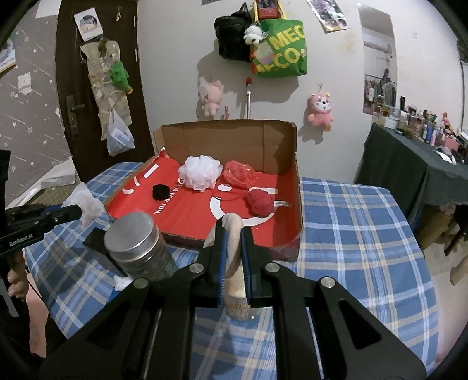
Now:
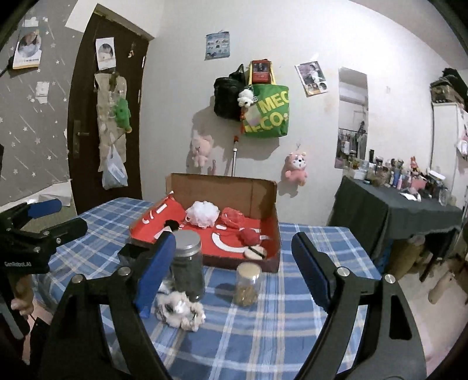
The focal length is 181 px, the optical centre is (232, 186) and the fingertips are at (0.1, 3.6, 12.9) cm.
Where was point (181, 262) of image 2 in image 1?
[130, 265]
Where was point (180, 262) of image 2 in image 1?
[129, 266]
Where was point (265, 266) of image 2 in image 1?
[277, 253]
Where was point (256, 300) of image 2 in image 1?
[258, 311]
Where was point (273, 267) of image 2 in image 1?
[290, 255]
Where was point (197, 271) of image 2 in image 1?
[160, 275]
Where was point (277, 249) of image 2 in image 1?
[297, 226]
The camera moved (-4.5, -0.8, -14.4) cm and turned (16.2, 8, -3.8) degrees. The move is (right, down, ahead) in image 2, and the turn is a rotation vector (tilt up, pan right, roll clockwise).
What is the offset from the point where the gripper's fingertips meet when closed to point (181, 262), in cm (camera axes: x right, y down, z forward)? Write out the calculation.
In image 1: (130, 265)
Lens distortion: too large to triangulate
Depth by eye ≈ 24.2 cm
Right of the camera ≈ -7.5 cm
Down from the camera ≈ 11.1 cm
Offset = (right, down, depth) − fingertips = (-7.5, 11.1, 24.2) − (0.1, 3.6, 12.9) = (-7.6, 7.5, 11.3) cm
Would the fingertips close on that exact spot? no
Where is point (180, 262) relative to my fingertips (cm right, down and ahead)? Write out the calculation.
In image 1: (129, 266)
Lens distortion: too large to triangulate
Depth by eye ≈ 24.2 cm
Right of the camera ≈ -7.7 cm
Down from the camera ≈ 11.2 cm
Offset = (right, down, depth) − fingertips = (-7.7, 11.2, 24.2) − (0.1, 3.6, 12.9) = (-7.8, 7.6, 11.3) cm
Would the fingertips close on that exact spot? no
